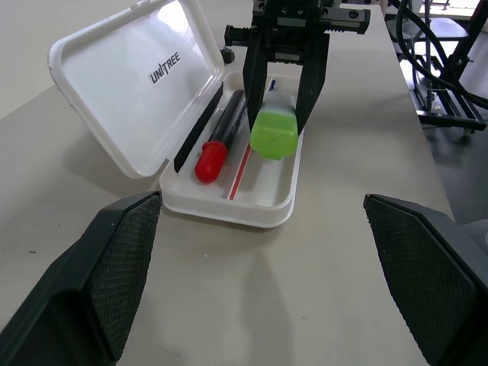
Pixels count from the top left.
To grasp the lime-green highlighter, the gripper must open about 2.6 cm.
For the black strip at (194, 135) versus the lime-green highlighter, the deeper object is the black strip.
